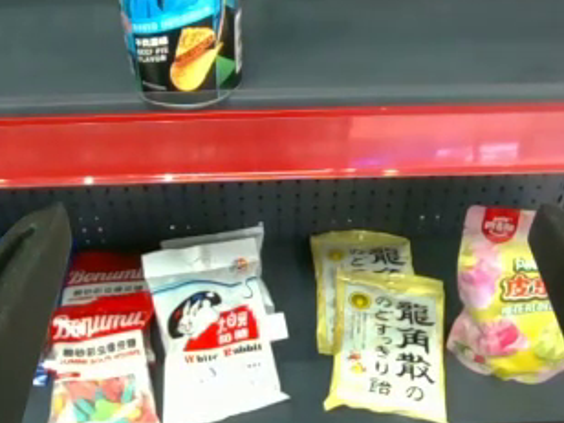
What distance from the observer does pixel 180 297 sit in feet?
2.35

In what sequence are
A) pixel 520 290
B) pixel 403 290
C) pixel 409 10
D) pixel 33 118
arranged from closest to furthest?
pixel 33 118 < pixel 409 10 < pixel 520 290 < pixel 403 290

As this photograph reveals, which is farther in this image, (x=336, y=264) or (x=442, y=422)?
(x=336, y=264)

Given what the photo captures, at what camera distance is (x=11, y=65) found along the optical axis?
38.5 cm

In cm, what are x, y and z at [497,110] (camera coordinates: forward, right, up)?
(35.9, 12.4, 5.8)

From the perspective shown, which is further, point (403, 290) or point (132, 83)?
point (403, 290)

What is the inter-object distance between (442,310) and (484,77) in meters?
0.44

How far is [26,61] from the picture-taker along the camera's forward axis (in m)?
0.39

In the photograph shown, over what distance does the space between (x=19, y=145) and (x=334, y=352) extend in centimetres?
47.6

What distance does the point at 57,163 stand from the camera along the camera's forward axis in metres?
0.35

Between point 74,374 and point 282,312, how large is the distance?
0.870 ft

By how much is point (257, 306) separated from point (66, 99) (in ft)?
1.38

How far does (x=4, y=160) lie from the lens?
13.62 inches

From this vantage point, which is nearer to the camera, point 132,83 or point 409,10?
point 132,83

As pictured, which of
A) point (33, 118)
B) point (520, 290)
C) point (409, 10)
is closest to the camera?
point (33, 118)

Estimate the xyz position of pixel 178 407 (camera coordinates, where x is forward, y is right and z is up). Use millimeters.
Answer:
(653, -116, -218)

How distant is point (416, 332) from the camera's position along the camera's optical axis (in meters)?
0.73

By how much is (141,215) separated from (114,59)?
0.45m

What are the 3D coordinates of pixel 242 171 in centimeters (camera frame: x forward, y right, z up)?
(35.8, -2.4, 2.3)

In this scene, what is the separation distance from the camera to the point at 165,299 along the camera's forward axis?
2.346 feet

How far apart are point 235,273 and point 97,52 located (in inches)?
15.50

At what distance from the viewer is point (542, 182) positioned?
2.726 feet

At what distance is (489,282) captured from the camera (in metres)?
0.65
